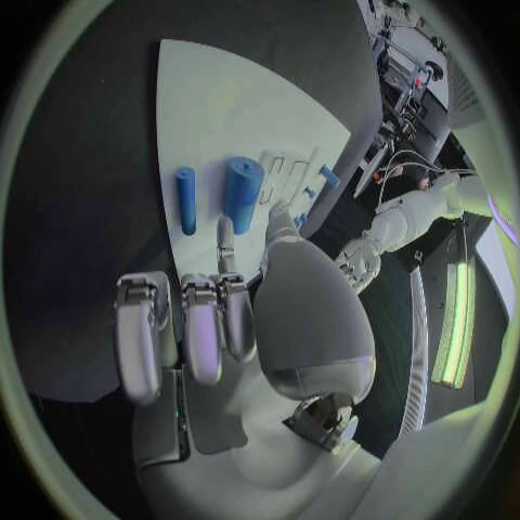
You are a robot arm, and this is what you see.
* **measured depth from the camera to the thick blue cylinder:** 4.8 in
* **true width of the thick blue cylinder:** 1.3 in
